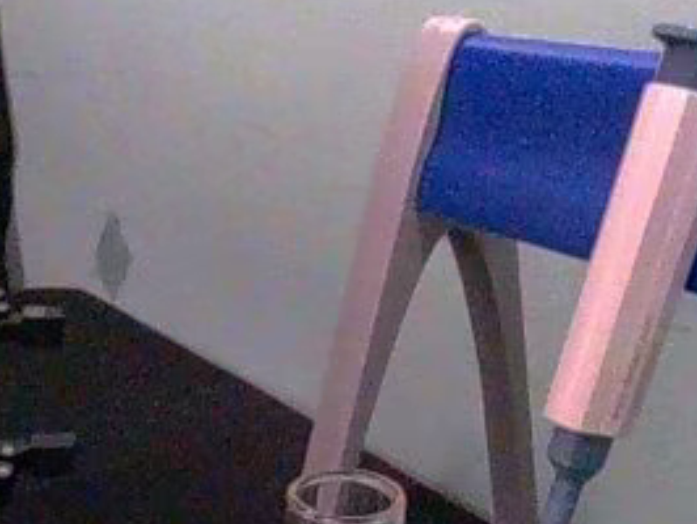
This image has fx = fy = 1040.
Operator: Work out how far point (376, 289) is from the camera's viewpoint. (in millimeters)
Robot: Close to 404mm.
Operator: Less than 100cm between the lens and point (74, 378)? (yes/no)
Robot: yes
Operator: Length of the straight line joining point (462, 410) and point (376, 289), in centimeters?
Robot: Close to 19.9cm.
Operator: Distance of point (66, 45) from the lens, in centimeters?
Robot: 87.8cm or so.
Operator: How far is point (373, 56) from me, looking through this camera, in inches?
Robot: I'd say 23.3in.
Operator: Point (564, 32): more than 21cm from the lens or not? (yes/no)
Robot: yes
